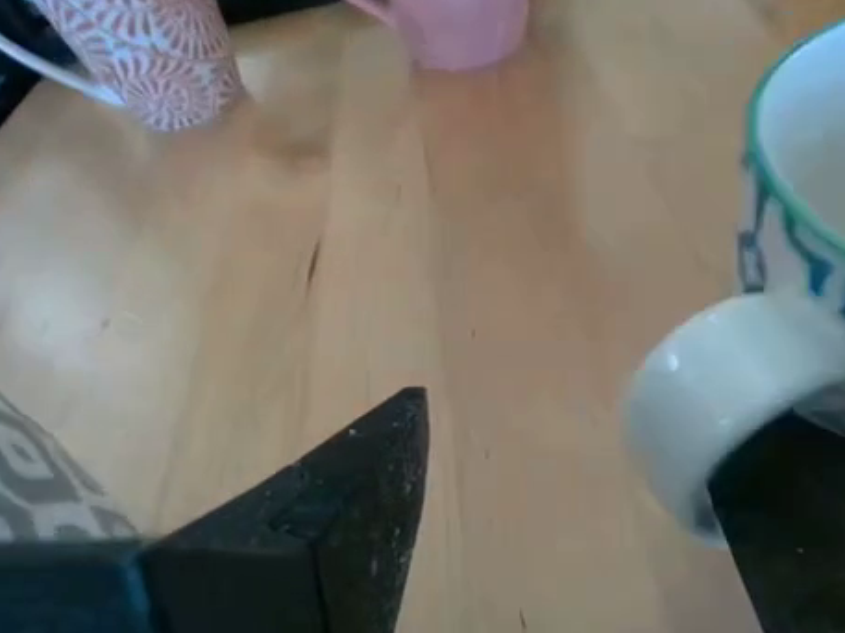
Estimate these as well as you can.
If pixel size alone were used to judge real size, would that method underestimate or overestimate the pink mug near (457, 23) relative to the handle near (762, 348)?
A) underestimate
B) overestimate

A)

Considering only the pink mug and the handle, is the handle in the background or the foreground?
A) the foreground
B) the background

A)

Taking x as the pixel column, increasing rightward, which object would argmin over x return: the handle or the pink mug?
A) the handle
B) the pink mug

B)

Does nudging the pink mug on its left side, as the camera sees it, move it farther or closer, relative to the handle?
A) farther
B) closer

B)

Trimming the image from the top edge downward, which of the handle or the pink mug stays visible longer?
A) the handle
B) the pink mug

A)

